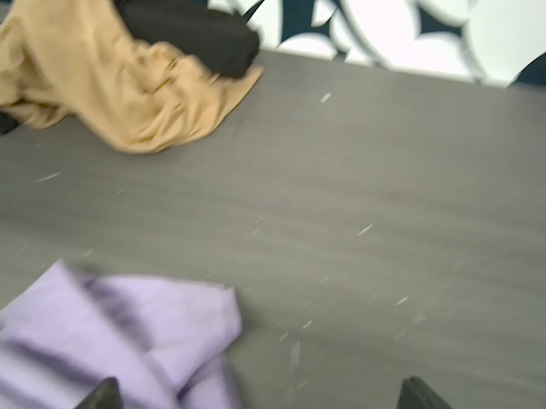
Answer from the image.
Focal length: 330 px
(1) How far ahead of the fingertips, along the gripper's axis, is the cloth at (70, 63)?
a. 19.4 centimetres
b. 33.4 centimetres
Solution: b
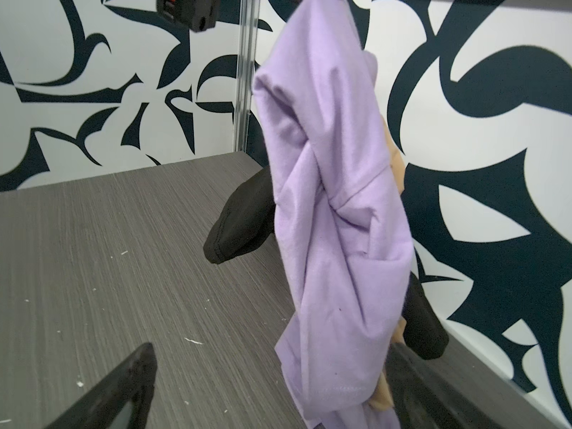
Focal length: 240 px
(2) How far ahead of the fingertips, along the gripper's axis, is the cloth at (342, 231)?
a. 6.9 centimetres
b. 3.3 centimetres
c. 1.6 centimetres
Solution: a
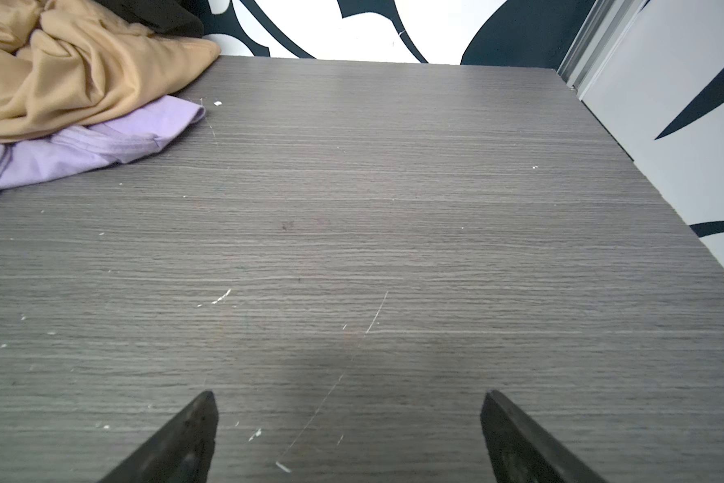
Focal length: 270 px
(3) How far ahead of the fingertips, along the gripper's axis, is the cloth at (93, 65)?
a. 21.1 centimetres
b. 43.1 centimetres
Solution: a
